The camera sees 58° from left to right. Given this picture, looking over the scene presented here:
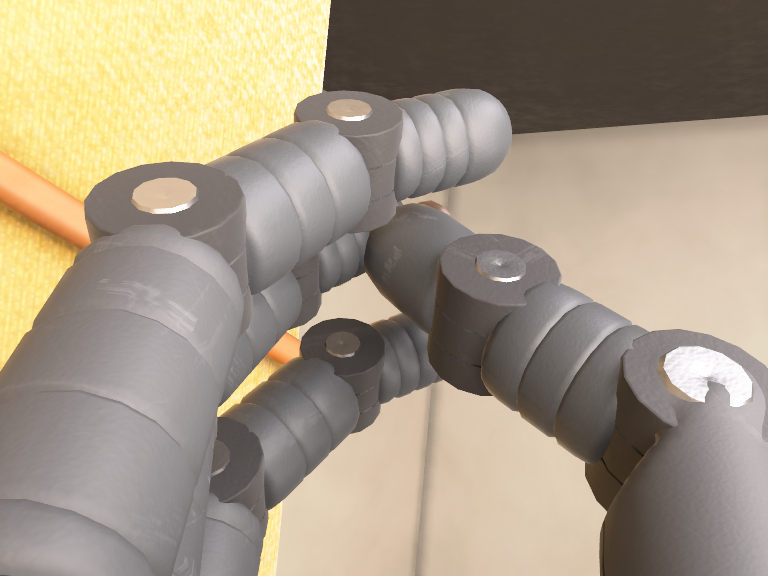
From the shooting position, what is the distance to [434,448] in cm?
201.5

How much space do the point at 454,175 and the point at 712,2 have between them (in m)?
1.079

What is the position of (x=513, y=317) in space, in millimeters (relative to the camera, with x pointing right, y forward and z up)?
(19, 102, -4)

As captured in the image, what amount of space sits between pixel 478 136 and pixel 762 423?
2.20 inches

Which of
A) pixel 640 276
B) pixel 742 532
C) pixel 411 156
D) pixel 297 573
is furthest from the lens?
pixel 640 276

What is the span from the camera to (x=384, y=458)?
72.94 inches

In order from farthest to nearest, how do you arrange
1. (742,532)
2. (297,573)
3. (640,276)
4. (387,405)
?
(387,405)
(640,276)
(297,573)
(742,532)

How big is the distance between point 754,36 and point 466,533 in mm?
1413

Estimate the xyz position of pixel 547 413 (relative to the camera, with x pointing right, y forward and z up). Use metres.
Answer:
(0.023, 0.099, -0.018)

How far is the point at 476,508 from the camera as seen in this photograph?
1.926 m

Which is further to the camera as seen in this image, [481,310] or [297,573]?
[297,573]

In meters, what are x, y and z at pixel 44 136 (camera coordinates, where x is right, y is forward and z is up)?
(-0.141, 0.289, 0.063)

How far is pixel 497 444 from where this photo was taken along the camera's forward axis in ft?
6.255

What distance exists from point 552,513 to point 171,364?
1894 millimetres

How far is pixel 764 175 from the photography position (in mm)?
1593

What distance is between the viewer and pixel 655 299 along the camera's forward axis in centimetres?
170.5

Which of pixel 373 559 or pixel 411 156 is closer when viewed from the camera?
pixel 411 156

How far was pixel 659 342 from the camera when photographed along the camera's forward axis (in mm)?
96

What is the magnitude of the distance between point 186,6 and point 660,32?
980mm

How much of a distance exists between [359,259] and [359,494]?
1.726 m

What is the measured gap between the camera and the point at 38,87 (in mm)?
286

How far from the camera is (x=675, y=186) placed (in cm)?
170.0

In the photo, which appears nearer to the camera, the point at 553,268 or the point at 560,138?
the point at 553,268
